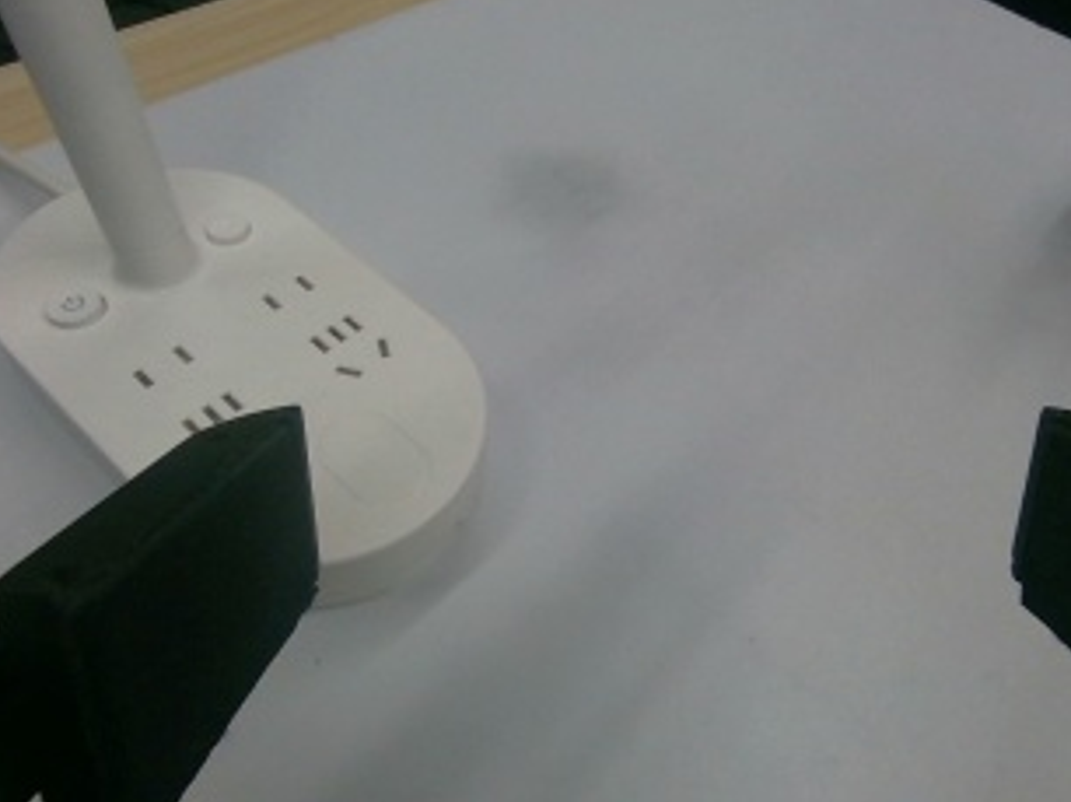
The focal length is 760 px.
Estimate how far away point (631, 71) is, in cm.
41.0
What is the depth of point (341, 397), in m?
0.226
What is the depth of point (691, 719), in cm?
22.1
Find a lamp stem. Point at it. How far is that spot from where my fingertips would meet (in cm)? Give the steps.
Where the fingertips would meet: at (660, 436), depth ≈ 11.4 cm
Lamp stem: at (99, 113), depth ≈ 19.2 cm
Ahead = object depth − fingertip depth = 19.2 − 11.4 = 7.8 cm
Right of the fingertips ≈ -13.6 cm
Down from the fingertips ≈ -7.7 cm
Straight-line distance = √(ahead² + right² + down²) = √(7.8² + (-13.6)² + (-7.7)²) = 17.5 cm
